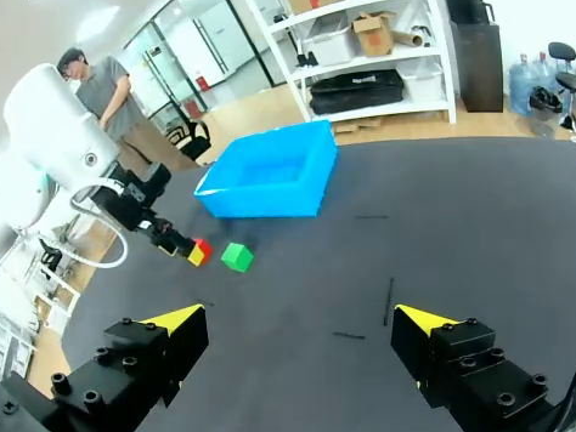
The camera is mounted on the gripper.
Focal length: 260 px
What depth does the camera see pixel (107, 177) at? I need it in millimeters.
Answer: I'd say 266 millimeters.
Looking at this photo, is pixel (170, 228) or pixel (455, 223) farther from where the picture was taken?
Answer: That would be pixel (170, 228).
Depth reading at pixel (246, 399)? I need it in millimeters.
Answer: It's roughly 238 millimeters from the lens.
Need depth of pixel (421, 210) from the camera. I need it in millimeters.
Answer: It's about 309 millimeters away.
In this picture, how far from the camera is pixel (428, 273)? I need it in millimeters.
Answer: Pixel (428, 273) sits about 249 millimeters away.
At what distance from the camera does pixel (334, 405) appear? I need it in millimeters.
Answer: Close to 199 millimeters.
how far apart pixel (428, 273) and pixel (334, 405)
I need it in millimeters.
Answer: Estimated: 174 millimeters.
